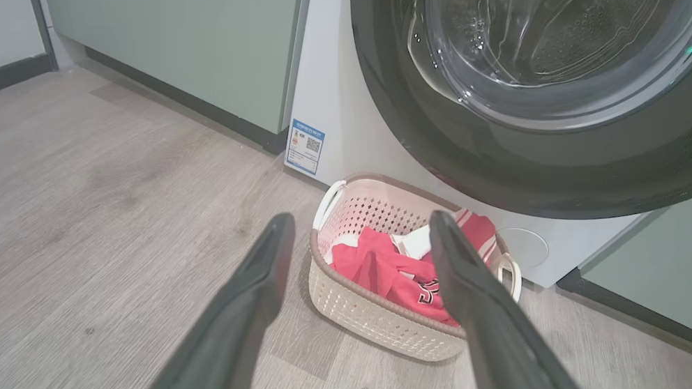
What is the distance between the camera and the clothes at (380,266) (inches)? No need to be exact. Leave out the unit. 18
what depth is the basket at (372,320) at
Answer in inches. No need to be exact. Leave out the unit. 19
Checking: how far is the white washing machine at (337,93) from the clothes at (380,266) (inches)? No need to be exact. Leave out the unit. 12
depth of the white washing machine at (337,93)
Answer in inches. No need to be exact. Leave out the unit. 24
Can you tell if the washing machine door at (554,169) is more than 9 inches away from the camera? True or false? true
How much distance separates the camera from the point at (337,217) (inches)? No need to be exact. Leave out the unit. 25
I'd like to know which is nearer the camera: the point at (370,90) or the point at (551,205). point at (551,205)
